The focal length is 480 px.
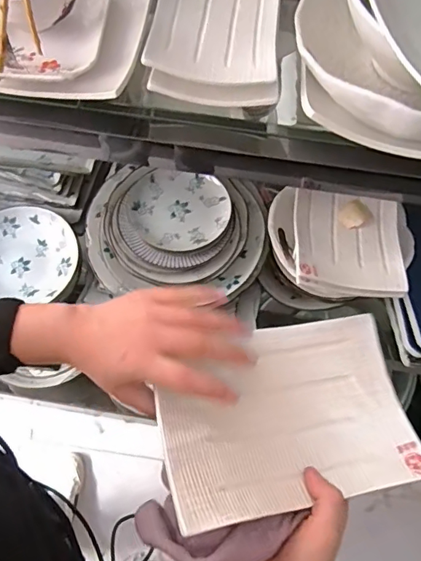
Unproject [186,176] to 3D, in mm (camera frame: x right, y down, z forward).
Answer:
(-39, -162, 727)

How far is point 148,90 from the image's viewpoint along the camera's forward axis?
52.7 centimetres

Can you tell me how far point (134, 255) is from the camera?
27.05 inches

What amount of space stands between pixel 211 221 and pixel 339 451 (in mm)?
381

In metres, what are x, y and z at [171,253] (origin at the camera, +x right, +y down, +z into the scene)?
(-0.057, -0.039, 0.672)

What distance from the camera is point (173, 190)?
0.723 meters

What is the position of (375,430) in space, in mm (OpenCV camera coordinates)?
(138, 126, 422)

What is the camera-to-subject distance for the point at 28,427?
1.293 metres

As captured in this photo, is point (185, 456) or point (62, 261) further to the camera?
point (62, 261)

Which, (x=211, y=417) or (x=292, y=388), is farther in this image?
(x=292, y=388)

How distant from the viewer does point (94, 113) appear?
55.3 cm

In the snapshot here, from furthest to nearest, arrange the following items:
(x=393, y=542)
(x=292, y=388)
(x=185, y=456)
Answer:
(x=393, y=542) → (x=292, y=388) → (x=185, y=456)

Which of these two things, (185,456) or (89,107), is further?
(89,107)

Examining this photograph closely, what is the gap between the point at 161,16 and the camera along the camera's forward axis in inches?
21.66

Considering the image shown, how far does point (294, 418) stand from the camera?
421 millimetres

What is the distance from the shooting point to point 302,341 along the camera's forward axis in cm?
44.7

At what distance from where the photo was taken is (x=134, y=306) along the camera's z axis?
0.379 m

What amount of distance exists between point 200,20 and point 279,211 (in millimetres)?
292

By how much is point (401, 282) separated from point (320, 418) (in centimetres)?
29.5

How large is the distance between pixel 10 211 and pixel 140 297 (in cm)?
52.0

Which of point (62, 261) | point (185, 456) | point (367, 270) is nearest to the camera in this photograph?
point (185, 456)

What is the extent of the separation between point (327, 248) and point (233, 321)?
0.332 meters

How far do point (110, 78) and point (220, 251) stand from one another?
10.96 inches
